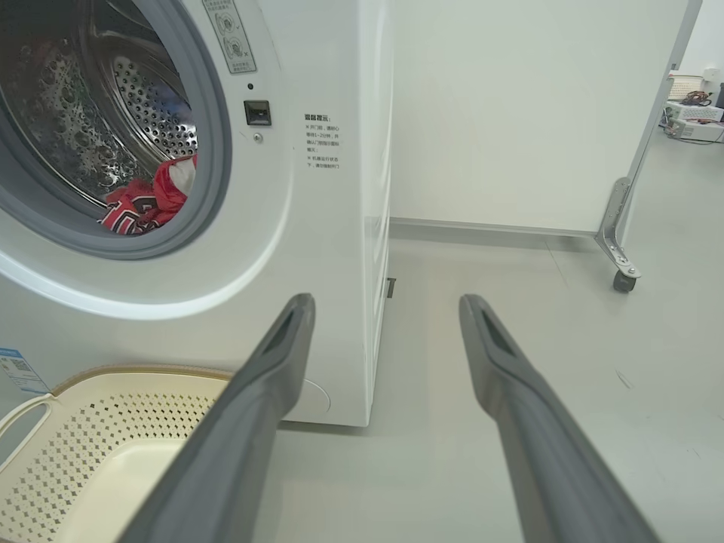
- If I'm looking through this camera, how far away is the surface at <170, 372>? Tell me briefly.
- It's roughly 18.9 in from the lens.
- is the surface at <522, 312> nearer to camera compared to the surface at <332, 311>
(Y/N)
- N
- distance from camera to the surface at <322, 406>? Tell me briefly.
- Depth: 19.9 in.
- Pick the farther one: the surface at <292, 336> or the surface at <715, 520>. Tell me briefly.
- Looks like the surface at <715, 520>.
